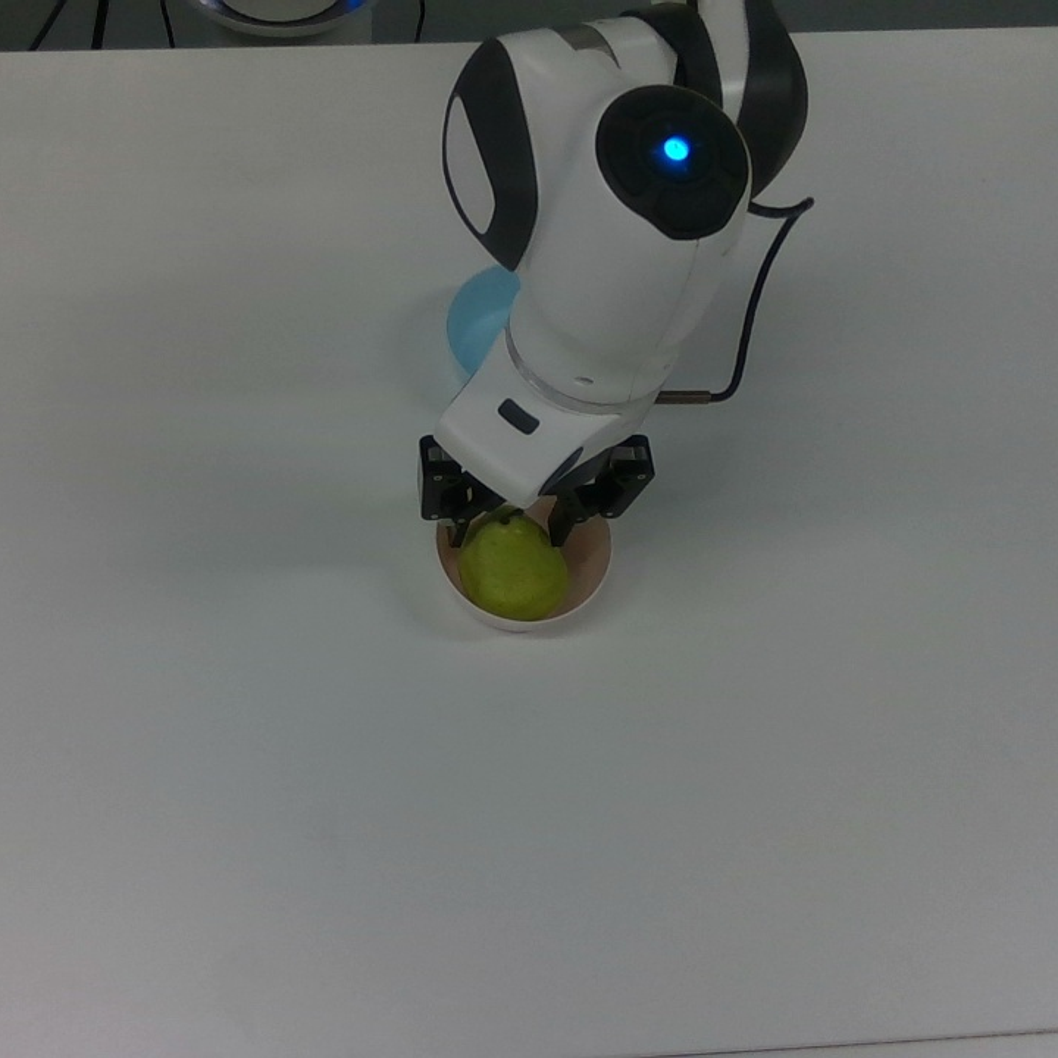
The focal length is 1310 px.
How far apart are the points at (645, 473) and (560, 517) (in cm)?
8.2
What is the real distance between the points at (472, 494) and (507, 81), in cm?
26.6
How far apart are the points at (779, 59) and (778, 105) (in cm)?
2.2
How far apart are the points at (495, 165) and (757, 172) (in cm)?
14.3
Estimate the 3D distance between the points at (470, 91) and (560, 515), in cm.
30.6
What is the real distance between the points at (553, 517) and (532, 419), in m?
0.22
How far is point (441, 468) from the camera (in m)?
0.76
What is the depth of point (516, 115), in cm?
60.2
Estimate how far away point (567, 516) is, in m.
0.83
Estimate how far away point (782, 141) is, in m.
0.64
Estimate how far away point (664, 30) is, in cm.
62.8
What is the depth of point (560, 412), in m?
0.65
